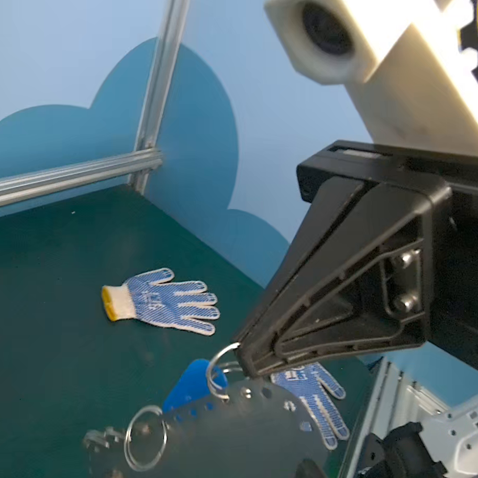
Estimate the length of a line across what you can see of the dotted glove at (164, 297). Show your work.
Physical size: about 21.3 cm
Endpoints: (102, 288), (214, 306)
Apparent size = sqrt((214 - 102)^2 + (306 - 288)^2) = 113 px
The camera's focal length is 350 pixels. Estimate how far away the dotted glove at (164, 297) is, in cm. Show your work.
Depth = focal length * physical size / apparent size = 350 * 21.3 / 113 = 66.0 cm
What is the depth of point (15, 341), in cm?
50.0
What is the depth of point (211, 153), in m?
0.798
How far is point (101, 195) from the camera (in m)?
0.816
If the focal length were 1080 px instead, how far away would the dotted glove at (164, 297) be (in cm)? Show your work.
Depth = focal length * physical size / apparent size = 1080 * 21.3 / 113 = 203.6 cm
